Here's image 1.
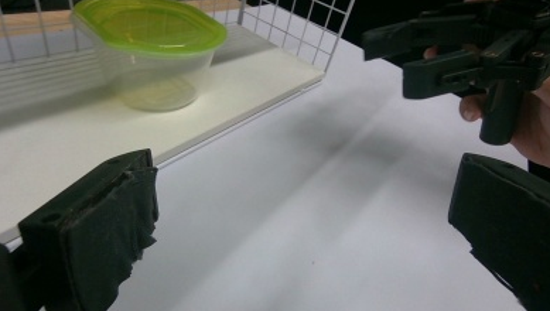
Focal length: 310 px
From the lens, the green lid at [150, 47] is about two hundred three millimetres away.
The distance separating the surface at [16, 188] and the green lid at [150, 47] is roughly one hundred fifteen millimetres.
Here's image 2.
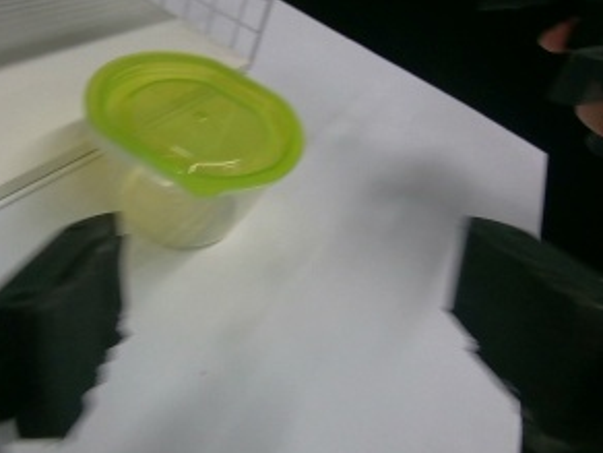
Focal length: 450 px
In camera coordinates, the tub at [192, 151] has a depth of two hundred millimetres.
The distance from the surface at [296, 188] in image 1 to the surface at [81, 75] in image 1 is two hundred eight millimetres.
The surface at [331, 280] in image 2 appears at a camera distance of two hundred fifty-nine millimetres.
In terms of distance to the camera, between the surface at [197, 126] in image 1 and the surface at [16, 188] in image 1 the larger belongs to the surface at [197, 126] in image 1.
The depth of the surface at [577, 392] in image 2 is seventy millimetres.
